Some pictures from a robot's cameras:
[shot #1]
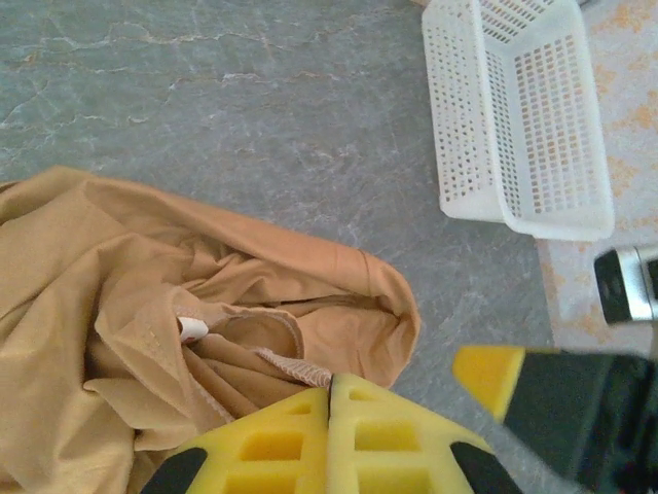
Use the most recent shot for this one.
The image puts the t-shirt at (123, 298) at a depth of twenty-four centimetres.
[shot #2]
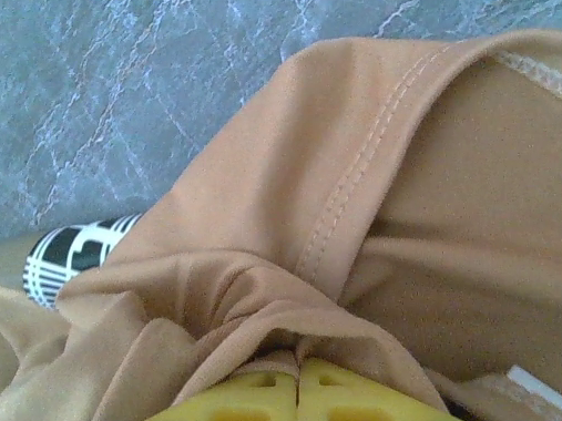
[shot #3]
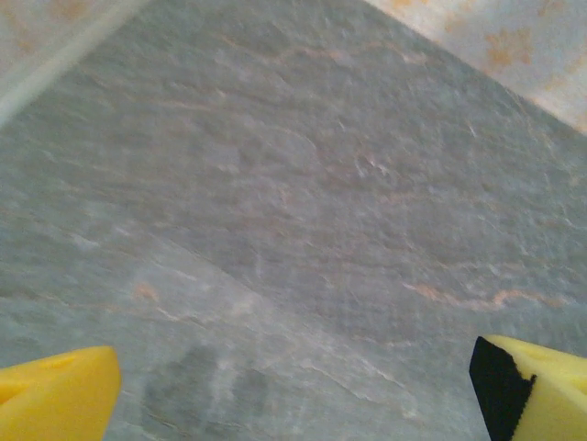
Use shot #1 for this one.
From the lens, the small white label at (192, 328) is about twenty-five centimetres away.
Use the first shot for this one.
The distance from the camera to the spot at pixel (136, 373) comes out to twenty-two centimetres.
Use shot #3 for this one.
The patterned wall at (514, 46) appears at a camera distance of forty-two centimetres.
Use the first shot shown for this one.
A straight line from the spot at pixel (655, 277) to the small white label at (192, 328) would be twenty-six centimetres long.
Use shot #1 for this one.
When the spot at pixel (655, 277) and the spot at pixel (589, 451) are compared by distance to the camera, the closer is the spot at pixel (589, 451).
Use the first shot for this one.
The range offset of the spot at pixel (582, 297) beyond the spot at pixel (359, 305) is twenty-eight centimetres.
